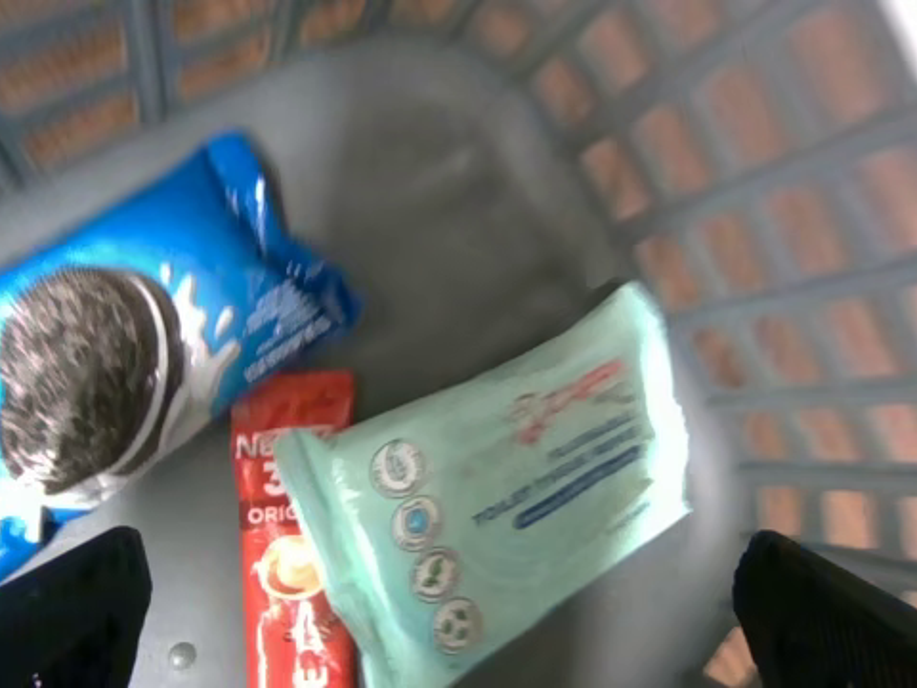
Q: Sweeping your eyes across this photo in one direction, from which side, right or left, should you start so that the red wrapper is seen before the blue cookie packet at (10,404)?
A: right
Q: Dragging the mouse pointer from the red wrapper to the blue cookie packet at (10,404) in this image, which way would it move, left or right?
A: left
